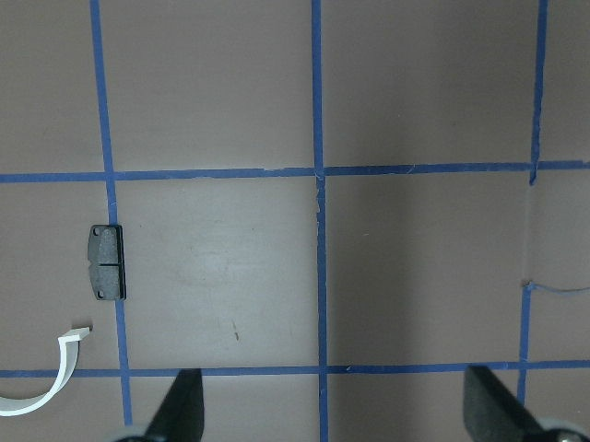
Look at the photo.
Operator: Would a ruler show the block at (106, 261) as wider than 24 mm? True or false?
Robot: True
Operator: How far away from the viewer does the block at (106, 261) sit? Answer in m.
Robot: 0.495 m
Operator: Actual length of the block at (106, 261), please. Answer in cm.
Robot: 8.9 cm
